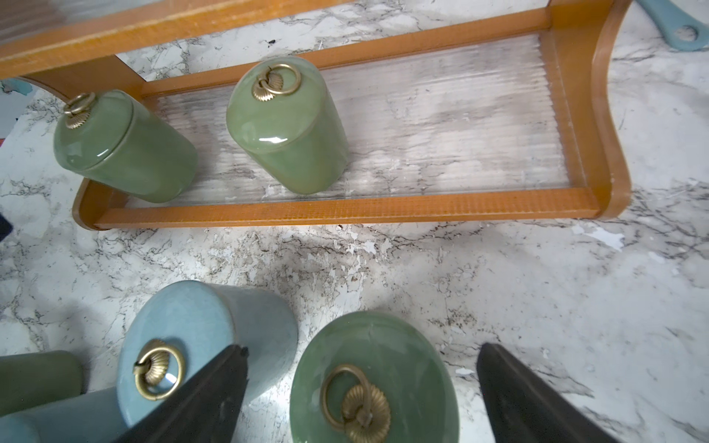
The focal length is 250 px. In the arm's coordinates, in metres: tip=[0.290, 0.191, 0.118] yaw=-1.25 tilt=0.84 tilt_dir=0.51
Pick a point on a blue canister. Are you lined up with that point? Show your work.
Blue canister: at (198, 317)
Going straight down, the gripper lands at: (366, 355)
Error right in the picture: about -0.094 m
Error up in the picture: about 0.013 m
Picture right, in the arm's axes = (cos(yaw), sin(yaw)) = (cos(-1.25), sin(-1.25)) = (0.315, -0.949)
Picture up, in the arm's axes = (-sin(yaw), cos(yaw)) = (0.949, 0.315)
Move = error right * picture right + error up * picture up = -0.094 * (0.315, -0.949) + 0.013 * (0.949, 0.315) = (-0.017, 0.093) m
New position = tip + move = (0.290, 0.191) + (-0.017, 0.093) = (0.273, 0.284) m
Length of the move = sqrt((-0.017)^2 + 0.093^2) = 0.095 m
Lined up (within 0.02 m)? 0.095 >= 0.02, so no
